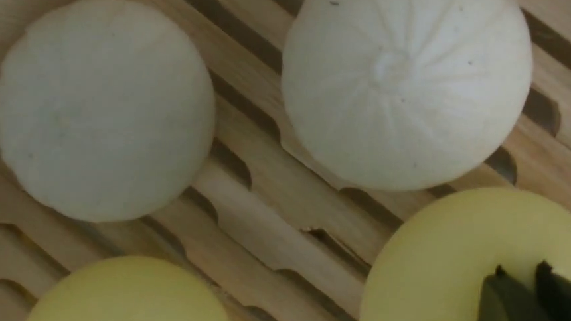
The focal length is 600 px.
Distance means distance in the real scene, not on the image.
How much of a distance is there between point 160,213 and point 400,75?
0.272 feet

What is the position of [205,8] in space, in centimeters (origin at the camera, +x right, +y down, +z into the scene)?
(-2.1, -4.0, 15.9)

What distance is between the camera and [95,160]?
0.431 ft

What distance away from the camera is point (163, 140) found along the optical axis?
0.437 feet

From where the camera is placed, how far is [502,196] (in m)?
0.127

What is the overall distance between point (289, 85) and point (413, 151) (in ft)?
0.100

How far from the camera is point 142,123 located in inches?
5.13

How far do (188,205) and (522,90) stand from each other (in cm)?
9.0

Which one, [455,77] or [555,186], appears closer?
[455,77]

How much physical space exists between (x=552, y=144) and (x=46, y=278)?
142 mm

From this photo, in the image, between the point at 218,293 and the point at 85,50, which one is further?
the point at 218,293

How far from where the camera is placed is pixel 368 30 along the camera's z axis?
116 millimetres

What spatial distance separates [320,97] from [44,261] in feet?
0.335

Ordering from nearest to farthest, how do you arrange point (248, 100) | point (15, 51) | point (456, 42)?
1. point (456, 42)
2. point (15, 51)
3. point (248, 100)

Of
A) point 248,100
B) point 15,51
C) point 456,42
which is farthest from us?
point 248,100

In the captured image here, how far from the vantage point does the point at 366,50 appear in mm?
116

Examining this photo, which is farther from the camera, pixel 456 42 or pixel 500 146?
pixel 500 146

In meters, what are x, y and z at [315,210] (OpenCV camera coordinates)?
(0.008, 0.013, 0.158)

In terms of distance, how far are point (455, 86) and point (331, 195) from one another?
5.2cm

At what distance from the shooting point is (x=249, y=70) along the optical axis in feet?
0.518

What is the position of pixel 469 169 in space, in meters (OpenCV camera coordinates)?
(0.038, 0.002, 0.125)

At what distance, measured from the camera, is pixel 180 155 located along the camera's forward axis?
0.137 m

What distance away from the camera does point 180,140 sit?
0.446 feet
